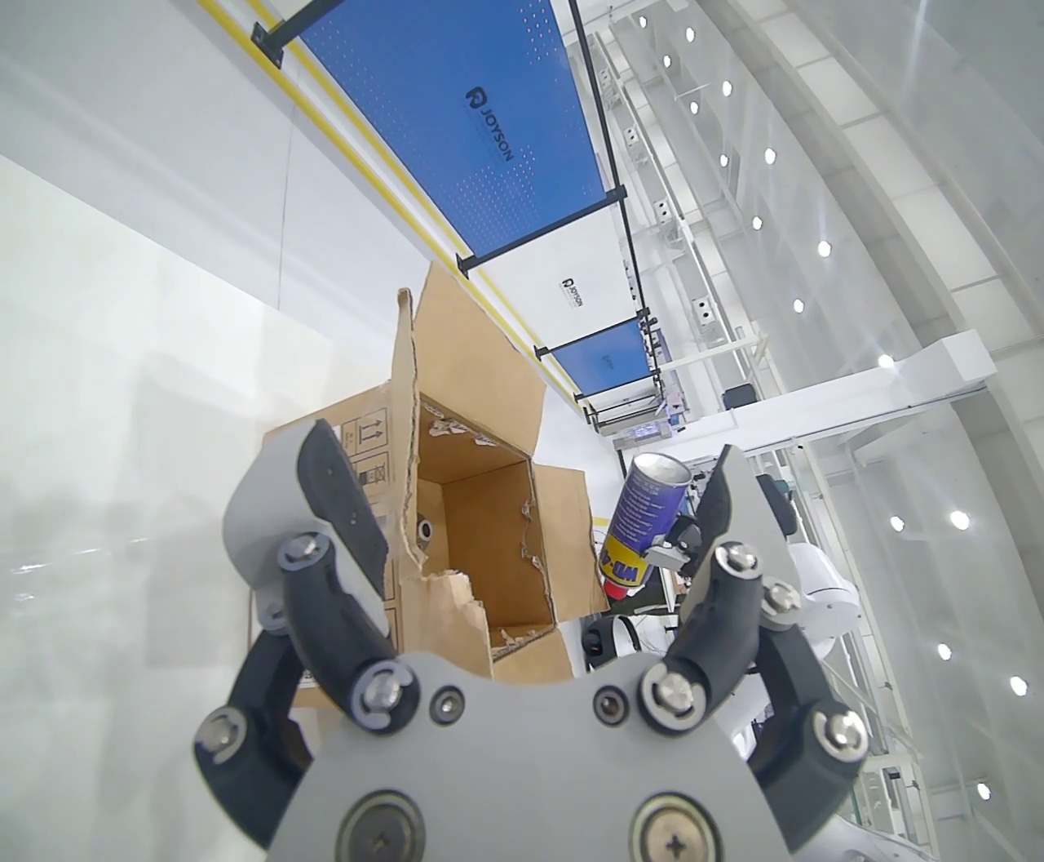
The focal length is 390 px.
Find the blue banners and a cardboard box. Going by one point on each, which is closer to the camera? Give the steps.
Blue banners: at (457, 107), depth ≈ 171.3 cm
Cardboard box: at (357, 432), depth ≈ 32.2 cm
Compare the depths: 32.2 < 171.3
Closer: cardboard box
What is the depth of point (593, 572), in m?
0.62
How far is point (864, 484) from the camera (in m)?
6.94
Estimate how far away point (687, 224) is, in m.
7.89
